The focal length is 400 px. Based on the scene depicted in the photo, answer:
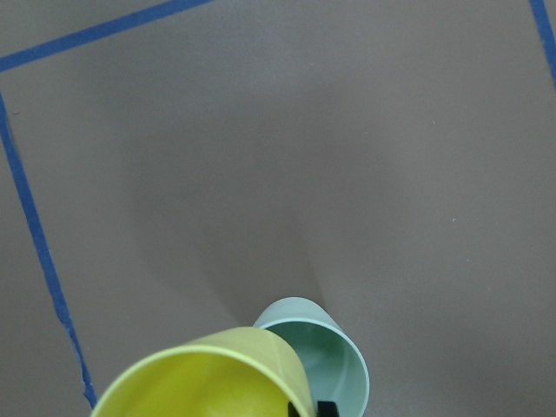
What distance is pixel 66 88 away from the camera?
11.85 inches

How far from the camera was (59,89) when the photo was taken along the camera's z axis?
30.1cm

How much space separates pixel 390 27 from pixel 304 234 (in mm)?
167

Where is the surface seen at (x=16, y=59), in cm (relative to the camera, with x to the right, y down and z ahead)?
(-19.8, -11.1, 30.1)

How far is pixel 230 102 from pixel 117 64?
0.293ft

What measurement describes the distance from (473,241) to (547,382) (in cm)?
12.2

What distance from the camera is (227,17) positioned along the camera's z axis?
0.977 ft

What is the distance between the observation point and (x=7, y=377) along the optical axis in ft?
1.011

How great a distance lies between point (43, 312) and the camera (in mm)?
306

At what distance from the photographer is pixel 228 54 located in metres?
0.299

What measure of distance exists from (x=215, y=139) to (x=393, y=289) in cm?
17.6

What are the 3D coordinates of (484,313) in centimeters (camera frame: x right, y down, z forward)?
(15.5, 8.0, 30.2)

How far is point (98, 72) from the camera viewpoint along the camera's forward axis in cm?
30.0

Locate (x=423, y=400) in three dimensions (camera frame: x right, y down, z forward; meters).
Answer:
(0.110, 0.147, 0.304)

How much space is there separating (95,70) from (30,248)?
0.144m

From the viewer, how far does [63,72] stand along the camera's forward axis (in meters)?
0.300

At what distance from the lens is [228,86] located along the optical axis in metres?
0.299

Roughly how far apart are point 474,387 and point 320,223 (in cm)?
17.1
